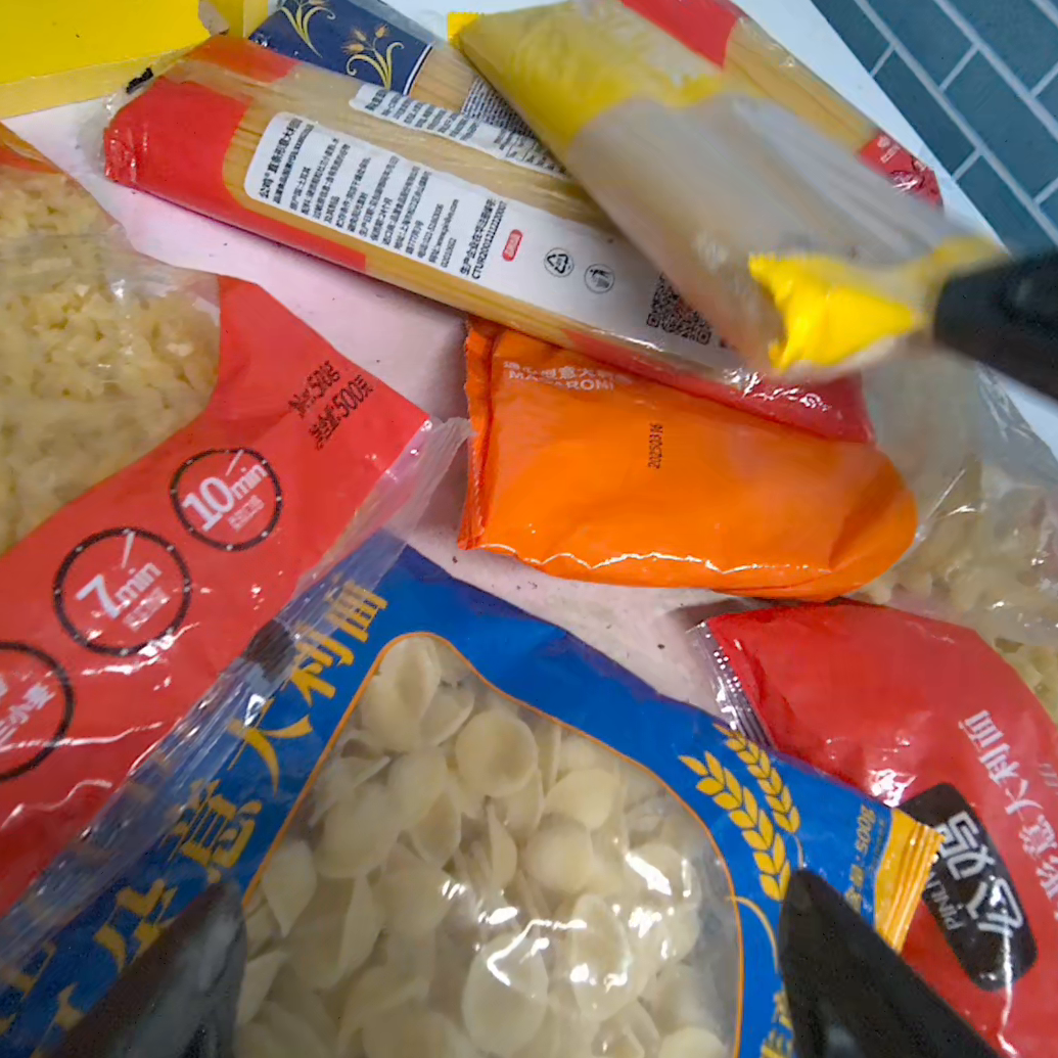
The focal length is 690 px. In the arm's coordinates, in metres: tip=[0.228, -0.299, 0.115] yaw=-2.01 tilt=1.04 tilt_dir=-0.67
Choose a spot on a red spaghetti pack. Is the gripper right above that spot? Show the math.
Red spaghetti pack: at (1048, 946)
Spot straight below the gripper: (388, 921)
Offset right in the picture ≈ 0.199 m
Offset up in the picture ≈ -0.006 m
Picture right, in the arm's axes = (cos(yaw), sin(yaw)) = (cos(-2.01), sin(-2.01)) = (-0.425, -0.905)
Picture up, in the arm's axes = (-sin(yaw), cos(yaw)) = (0.905, -0.425)
Move = offset right × picture right + offset up × picture up = 0.199 × (-0.425, -0.905) + (-0.006) × (0.905, -0.425) = (-0.090, -0.178) m
Target = tip + move = (0.228, -0.299) + (-0.090, -0.178) = (0.138, -0.477) m
Distance to move = √((-0.090)² + (-0.178)²) = 0.199 m
Lined up (within 0.02 m)? 0.199 ≥ 0.02, so no
